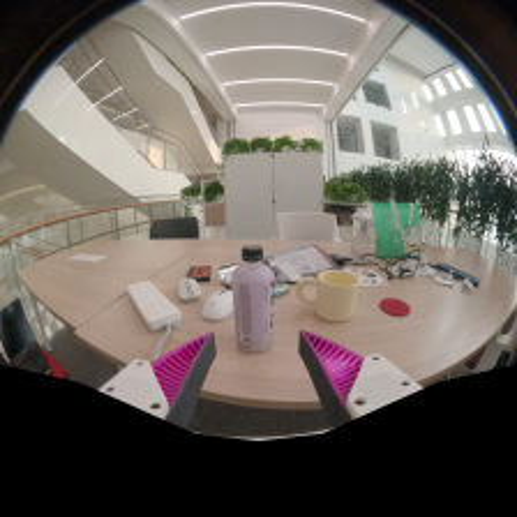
Would you mind estimating how wide the bottle at pixel x=252, y=282 is? (Unit: mm) Just the number.
57
Range to the yellow cup? (Unit: mm) Just the number.
374
What distance is the green bag from the camera at? (Unit: mm) Just the number.
749
Tell me the distance between the yellow cup at pixel x=335, y=298 and the green bag at pixel x=398, y=225. (Unit: mm) Just the number.
649
